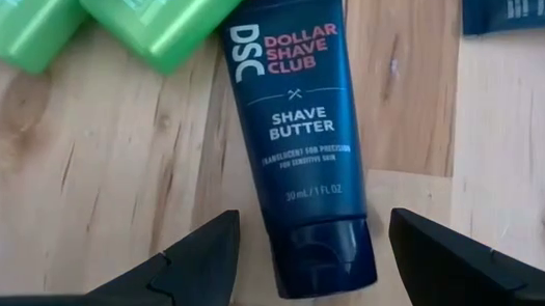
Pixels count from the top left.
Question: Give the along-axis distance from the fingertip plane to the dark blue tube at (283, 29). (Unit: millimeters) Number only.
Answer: 24

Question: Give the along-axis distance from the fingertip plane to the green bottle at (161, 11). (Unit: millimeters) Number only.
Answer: 11

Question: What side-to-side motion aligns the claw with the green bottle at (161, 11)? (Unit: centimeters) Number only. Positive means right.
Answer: -4.8

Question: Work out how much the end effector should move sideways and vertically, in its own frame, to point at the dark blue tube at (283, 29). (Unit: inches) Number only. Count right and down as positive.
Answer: [-0.5, -2.3]

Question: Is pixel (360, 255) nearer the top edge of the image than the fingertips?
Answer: no

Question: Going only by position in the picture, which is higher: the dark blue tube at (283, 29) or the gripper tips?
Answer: the dark blue tube at (283, 29)

